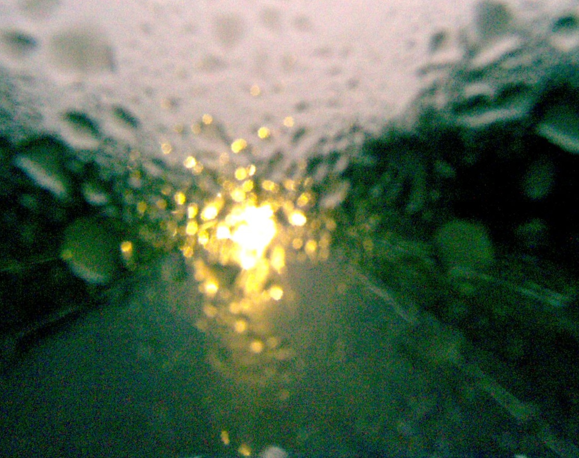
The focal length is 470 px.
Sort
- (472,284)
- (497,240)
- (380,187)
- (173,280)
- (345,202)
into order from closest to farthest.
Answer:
(472,284)
(173,280)
(497,240)
(380,187)
(345,202)

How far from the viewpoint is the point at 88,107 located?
125 ft

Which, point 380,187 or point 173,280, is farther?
point 380,187

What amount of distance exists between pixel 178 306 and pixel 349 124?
127ft

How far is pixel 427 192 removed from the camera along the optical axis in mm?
26318

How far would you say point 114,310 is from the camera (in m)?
8.16

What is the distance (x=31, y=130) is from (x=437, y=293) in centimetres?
3599

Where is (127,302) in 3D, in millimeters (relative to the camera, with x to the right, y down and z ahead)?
(-3016, 1356, 8818)

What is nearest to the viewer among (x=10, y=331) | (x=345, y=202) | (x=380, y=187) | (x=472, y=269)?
(x=10, y=331)

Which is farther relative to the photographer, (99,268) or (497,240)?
(497,240)

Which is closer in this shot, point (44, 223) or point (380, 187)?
point (44, 223)

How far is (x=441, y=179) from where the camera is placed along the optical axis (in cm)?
2660

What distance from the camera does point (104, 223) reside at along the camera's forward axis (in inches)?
1263

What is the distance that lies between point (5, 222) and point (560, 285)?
84.5 ft

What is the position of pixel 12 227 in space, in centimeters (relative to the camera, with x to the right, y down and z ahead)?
(-1344, -8, 2271)

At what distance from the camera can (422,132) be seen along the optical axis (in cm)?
3121

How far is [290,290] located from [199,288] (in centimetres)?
200

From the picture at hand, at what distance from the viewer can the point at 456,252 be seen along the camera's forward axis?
17912 millimetres

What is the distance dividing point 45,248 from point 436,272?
62.5 ft

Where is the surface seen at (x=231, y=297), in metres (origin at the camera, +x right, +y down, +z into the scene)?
(-1.09, 1.29, 8.98)

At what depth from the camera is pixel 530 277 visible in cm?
1172

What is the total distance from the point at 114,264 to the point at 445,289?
349 inches

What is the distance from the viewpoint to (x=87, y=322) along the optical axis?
7.31 m
